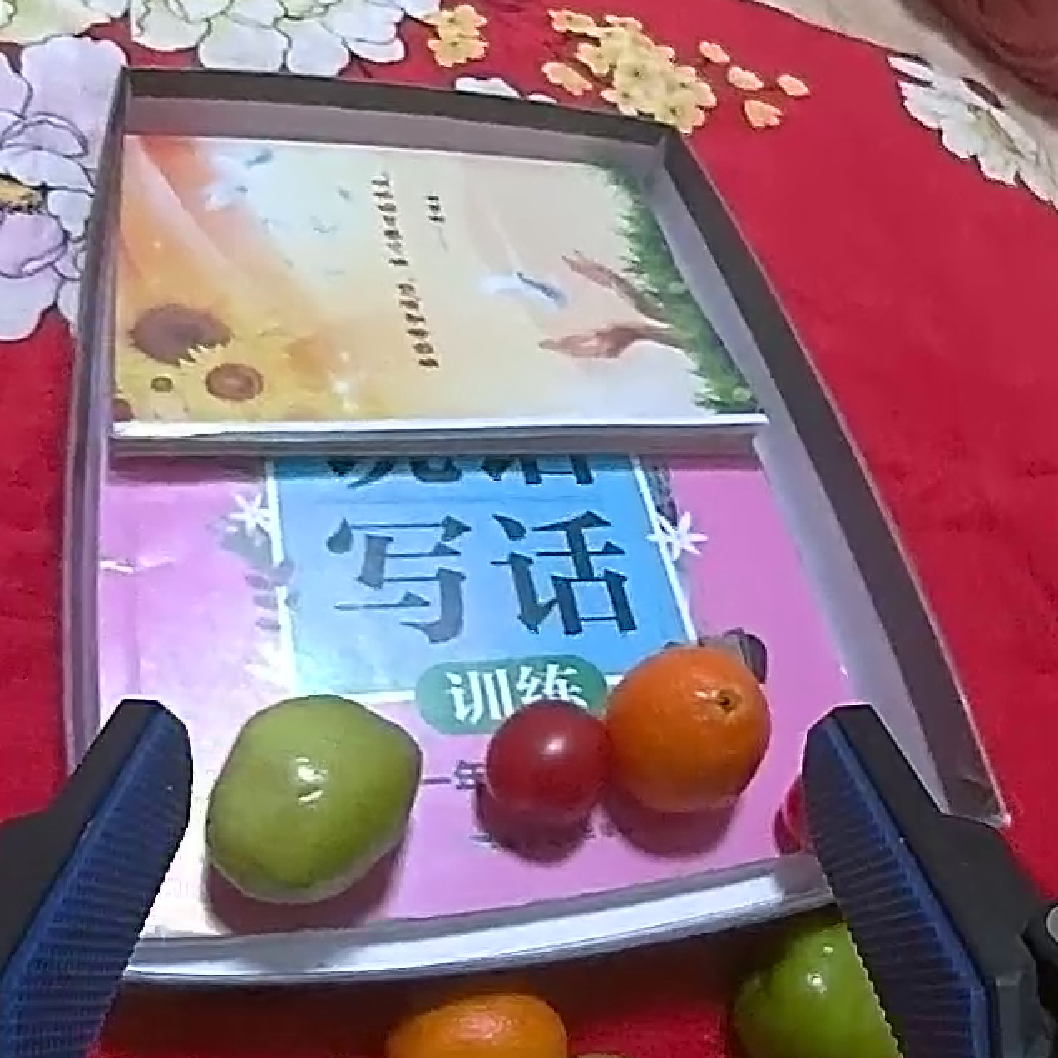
Side to side, the width of the tomato near (x=549, y=754) is about 0.03 meters.
The green apple near (x=310, y=800) appears at a camera distance of 0.19 meters.
The camera depth at the tomato near (x=549, y=754) is 0.23 meters.
